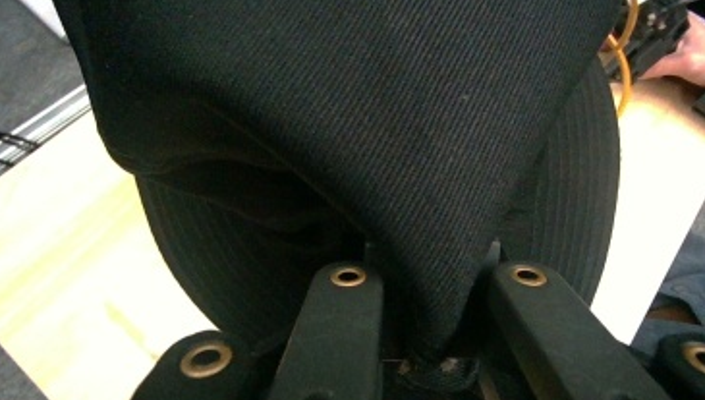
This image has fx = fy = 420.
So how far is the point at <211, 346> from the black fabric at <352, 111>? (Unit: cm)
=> It comes to 4.3 cm.
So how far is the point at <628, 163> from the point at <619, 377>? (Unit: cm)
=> It comes to 50.2 cm.
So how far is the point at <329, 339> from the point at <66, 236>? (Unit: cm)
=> It comes to 46.8 cm.
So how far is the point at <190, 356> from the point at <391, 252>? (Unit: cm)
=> It comes to 3.6 cm.
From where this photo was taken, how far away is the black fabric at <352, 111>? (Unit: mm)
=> Approximately 71 mm.
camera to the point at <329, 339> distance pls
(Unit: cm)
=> That's 6.2 cm.
